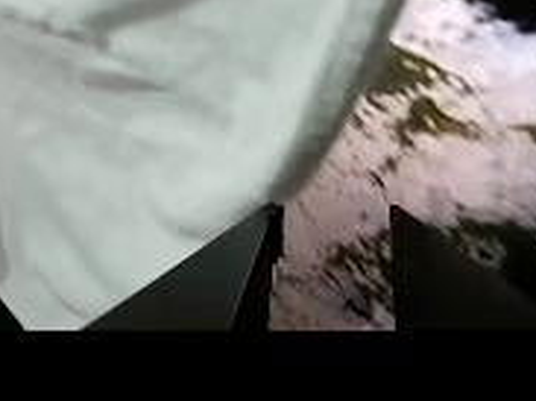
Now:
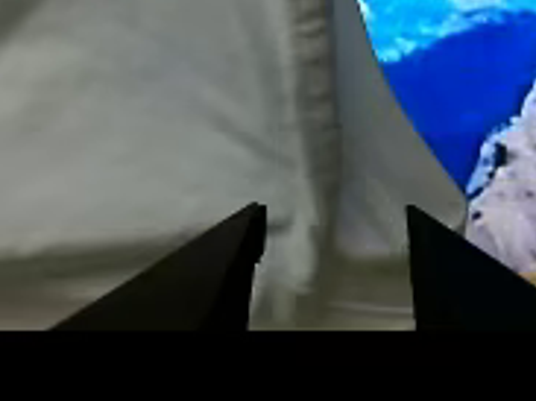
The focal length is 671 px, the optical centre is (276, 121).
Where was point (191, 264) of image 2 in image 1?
on the gripper
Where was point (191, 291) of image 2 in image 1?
on the gripper
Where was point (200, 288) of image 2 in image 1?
on the gripper
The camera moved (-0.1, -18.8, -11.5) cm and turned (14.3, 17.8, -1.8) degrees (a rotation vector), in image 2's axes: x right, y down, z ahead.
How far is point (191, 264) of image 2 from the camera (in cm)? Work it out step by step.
Same point in image 1: it moves with the camera, so can't triangulate
Estimated depth ≈ 12.6 cm
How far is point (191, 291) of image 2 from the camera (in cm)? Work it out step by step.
Same point in image 1: it moves with the camera, so can't triangulate
Estimated depth ≈ 11.5 cm
